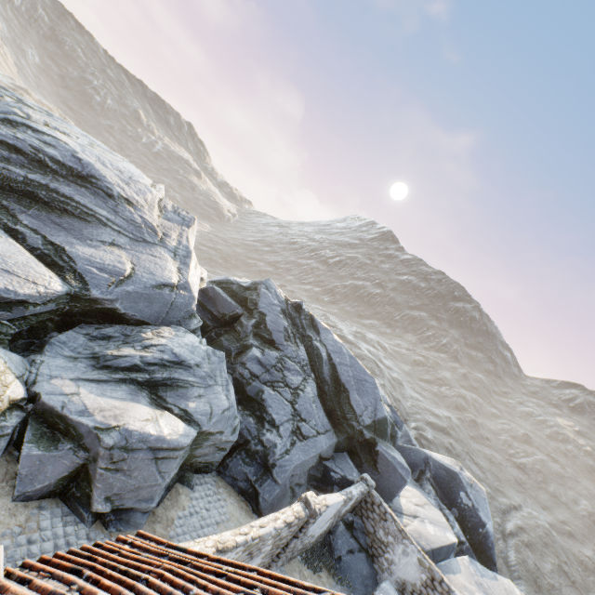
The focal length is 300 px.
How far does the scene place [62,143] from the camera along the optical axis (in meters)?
13.8

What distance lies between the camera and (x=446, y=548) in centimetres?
1512

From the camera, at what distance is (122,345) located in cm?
1087

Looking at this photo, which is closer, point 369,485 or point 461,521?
point 369,485

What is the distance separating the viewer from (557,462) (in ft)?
179

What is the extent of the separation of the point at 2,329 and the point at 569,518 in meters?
64.6

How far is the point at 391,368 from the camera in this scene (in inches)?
2136

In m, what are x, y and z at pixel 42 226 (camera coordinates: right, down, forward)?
(-9.38, -2.61, 10.93)

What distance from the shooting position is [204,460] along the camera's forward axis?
37.3ft

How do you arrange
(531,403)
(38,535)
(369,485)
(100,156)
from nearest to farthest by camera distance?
(38,535)
(369,485)
(100,156)
(531,403)

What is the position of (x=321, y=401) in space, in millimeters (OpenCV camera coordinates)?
(1368, 5983, 17172)

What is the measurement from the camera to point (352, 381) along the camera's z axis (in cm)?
1858

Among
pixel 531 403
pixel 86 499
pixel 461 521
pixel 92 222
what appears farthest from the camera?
pixel 531 403

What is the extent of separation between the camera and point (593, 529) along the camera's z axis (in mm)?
42250

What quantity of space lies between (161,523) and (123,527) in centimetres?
123

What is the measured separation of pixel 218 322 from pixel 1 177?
11.3 metres

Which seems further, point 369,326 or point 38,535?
point 369,326

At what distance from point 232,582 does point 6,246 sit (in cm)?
1102

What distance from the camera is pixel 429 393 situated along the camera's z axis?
54938mm

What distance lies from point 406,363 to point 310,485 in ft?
178

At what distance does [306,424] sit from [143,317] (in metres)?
8.83

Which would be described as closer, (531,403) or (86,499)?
(86,499)

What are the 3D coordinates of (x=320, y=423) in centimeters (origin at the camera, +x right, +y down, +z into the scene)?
(115, 636, 1502)
